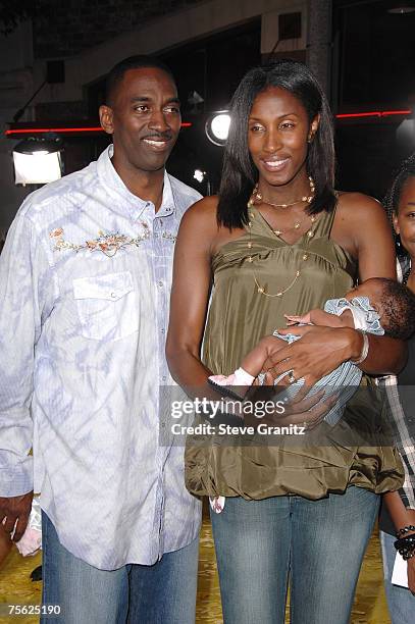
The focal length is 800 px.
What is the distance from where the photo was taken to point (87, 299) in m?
2.46

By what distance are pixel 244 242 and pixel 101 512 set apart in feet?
3.00

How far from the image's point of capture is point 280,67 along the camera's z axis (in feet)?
7.77

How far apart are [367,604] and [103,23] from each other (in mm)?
10296

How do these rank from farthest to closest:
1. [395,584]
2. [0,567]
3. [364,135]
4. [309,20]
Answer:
[364,135] → [309,20] → [0,567] → [395,584]

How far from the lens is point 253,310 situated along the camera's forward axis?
234cm

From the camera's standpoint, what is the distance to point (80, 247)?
2494 mm

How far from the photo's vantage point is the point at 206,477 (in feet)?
7.62

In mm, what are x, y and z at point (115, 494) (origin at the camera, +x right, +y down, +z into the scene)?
(-276, 548, 2418)

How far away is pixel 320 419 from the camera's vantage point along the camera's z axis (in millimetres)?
2295

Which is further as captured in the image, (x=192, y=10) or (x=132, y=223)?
(x=192, y=10)

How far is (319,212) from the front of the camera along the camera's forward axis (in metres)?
2.39

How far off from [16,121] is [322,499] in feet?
35.3

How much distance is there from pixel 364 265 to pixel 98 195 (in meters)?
0.88

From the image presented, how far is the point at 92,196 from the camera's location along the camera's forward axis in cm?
257

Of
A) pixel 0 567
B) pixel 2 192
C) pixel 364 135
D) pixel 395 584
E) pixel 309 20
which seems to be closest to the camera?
pixel 395 584

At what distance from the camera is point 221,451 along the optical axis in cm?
233

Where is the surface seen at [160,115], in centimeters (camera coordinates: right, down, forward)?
(-15, -65, 264)

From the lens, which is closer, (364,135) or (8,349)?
(8,349)

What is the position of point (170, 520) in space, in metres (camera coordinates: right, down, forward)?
(-0.12, 0.66, 2.54)

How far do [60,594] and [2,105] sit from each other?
1217 cm

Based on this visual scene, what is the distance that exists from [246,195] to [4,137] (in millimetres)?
12138

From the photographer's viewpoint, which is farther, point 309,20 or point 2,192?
point 2,192
